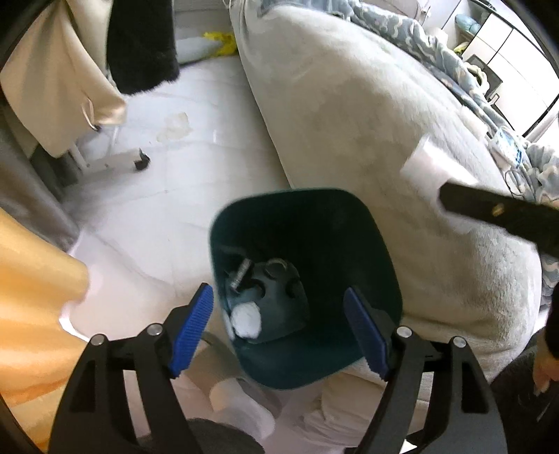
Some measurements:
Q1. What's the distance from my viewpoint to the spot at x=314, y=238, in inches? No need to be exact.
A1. 16 inches

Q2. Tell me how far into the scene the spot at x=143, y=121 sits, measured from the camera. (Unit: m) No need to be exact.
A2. 0.60 meters

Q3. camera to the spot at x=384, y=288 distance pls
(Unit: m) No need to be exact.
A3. 0.27 meters

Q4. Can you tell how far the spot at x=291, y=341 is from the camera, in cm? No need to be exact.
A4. 41 centimeters

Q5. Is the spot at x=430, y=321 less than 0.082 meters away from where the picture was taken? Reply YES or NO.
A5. NO

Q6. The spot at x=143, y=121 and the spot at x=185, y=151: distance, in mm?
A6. 262 millimeters

